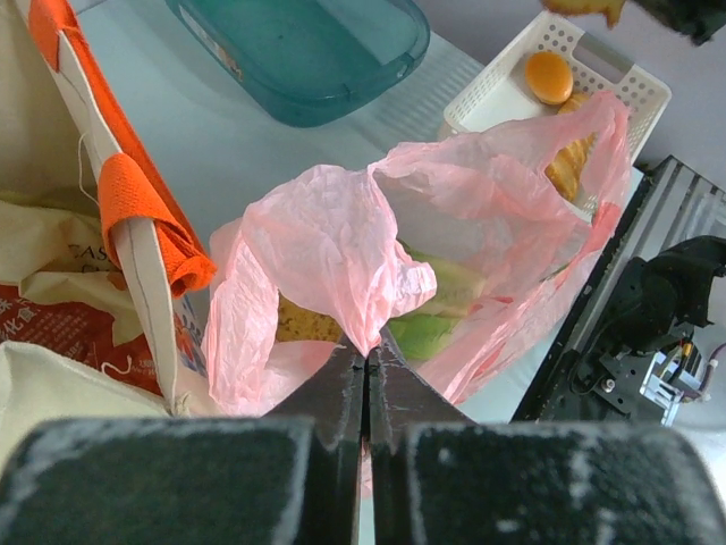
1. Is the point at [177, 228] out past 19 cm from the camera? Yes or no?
yes
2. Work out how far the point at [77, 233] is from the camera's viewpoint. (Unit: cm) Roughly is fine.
36 cm
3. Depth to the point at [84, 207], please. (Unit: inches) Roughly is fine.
17 in
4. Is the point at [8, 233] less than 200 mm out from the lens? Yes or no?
no
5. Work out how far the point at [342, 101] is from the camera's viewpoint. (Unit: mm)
541 mm
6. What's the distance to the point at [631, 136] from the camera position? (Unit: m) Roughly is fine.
0.63 m
